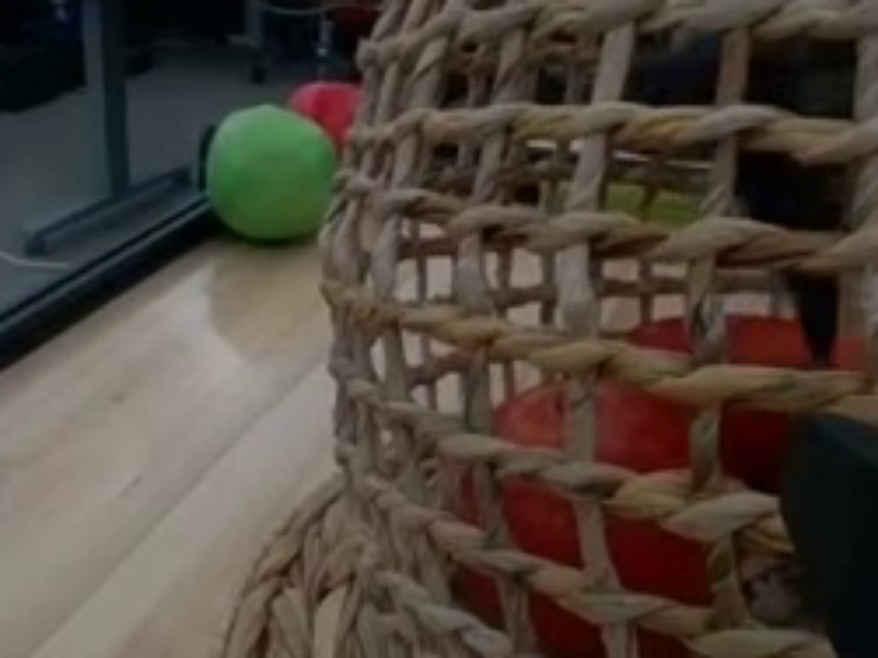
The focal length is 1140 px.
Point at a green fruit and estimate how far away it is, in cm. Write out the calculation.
Location: (271, 159)
Endpoints: (271, 106), (271, 239)
Size in pixels = 239 − 106 = 133 px
Actual size ≈ 7.4 cm
Depth = focal length × actual size / size in pixels = 1140 × 7.4 / 133 = 63.4 cm
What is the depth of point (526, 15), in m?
0.183
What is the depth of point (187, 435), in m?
0.449
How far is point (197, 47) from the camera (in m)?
4.537
